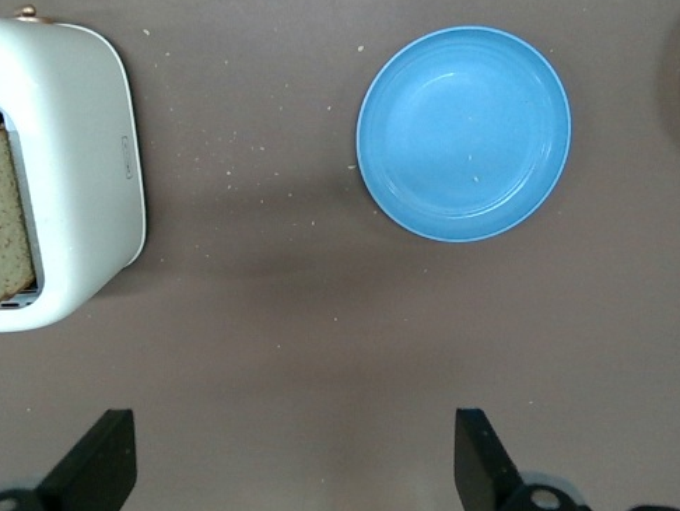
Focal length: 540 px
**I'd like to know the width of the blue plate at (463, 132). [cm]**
20.0 cm

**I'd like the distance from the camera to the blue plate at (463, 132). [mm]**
516 mm

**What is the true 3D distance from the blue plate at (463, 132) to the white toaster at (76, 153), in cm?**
33.6 cm

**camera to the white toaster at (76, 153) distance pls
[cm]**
38.8 cm

